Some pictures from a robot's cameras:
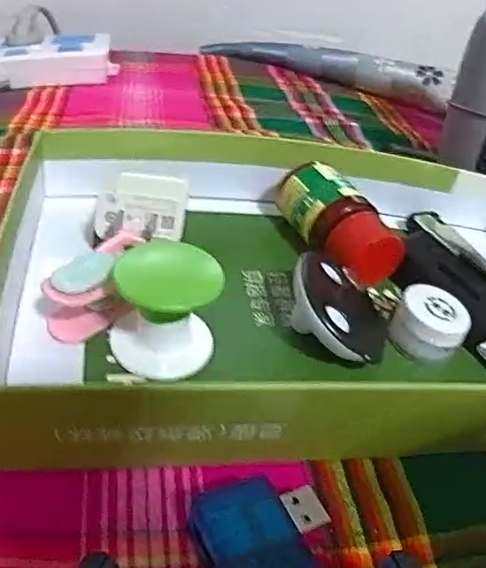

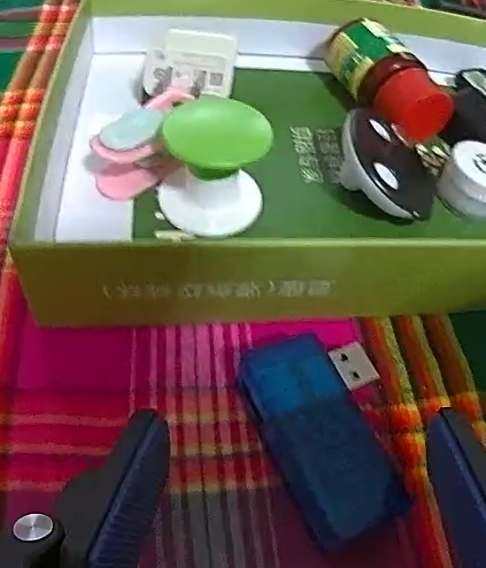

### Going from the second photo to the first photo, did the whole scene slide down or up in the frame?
Down

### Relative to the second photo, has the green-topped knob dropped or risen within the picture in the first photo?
Dropped

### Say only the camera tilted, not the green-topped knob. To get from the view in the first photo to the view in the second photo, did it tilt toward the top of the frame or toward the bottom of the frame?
Toward the bottom of the frame

